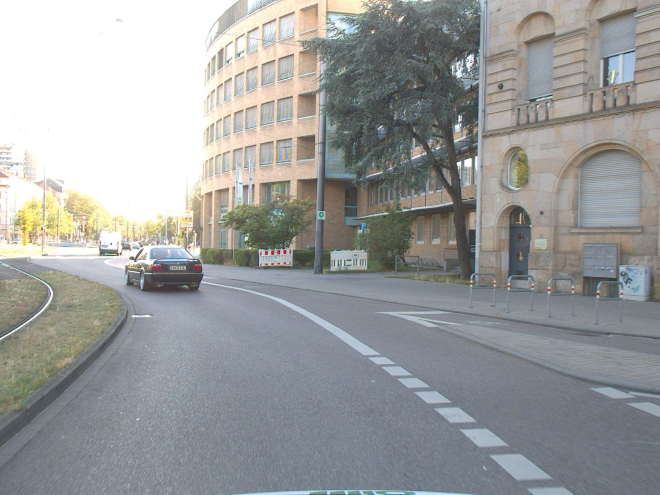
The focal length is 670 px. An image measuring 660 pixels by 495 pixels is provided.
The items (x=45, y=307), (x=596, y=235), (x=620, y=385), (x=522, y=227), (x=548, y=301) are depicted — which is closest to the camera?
(x=620, y=385)

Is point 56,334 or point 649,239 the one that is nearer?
point 56,334

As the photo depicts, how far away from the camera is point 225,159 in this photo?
68747mm

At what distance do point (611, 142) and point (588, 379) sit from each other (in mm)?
15276

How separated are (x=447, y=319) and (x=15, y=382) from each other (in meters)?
8.85

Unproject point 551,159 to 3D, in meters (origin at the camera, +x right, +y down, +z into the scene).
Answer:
(7.43, -2.80, 22.35)

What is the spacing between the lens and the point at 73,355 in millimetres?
8147

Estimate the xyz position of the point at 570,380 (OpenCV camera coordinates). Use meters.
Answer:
(2.64, 1.39, 7.32)

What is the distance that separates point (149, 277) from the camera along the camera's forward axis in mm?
21345

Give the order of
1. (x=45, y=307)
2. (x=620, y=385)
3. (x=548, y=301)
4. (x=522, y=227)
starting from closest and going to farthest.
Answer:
(x=620, y=385) → (x=45, y=307) → (x=548, y=301) → (x=522, y=227)

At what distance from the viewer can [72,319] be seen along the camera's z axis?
1234 cm

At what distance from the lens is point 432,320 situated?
43.0 ft

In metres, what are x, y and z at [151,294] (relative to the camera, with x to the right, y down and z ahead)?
(-5.26, 1.33, 19.62)

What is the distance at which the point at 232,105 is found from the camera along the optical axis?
66.6 meters

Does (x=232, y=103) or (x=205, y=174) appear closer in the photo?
(x=232, y=103)

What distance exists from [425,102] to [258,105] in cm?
3818

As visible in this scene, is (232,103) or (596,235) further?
(232,103)

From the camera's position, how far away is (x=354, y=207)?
6530 cm

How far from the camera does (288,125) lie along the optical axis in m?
58.4

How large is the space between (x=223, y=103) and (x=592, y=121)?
173 feet

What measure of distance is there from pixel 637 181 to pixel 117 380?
17763 mm

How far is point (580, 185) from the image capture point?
71.9 ft

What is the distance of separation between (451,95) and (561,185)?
6.91 m
